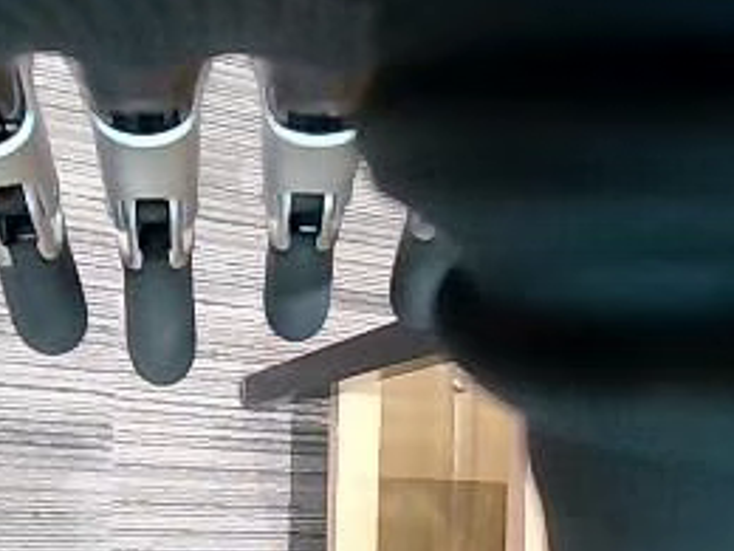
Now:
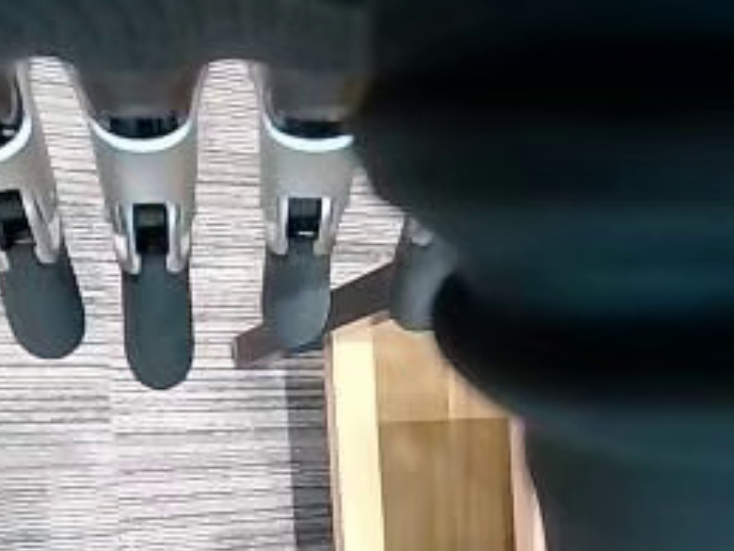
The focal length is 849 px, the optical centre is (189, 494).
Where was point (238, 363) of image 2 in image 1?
[245, 403]
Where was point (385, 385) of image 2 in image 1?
[389, 438]
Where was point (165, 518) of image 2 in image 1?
out of view
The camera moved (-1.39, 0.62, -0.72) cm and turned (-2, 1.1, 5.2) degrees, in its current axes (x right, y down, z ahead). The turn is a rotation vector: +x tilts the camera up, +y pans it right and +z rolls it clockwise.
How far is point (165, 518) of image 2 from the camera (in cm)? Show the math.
Same point in image 1: out of view, so can't triangulate
Depth by eye ≈ 61.3 cm
